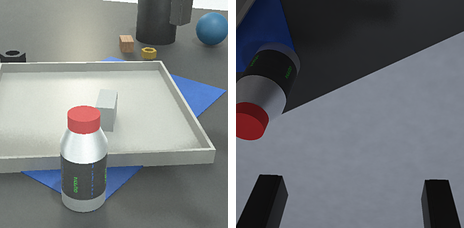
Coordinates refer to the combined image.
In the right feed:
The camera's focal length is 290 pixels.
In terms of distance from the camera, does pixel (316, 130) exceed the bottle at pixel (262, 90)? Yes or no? yes
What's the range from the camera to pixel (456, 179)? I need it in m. 1.618 meters
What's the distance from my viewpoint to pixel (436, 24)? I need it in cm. 26.9 centimeters
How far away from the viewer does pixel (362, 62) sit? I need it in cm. 30.5 centimeters
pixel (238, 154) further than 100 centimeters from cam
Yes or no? yes
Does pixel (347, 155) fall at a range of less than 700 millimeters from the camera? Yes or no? no
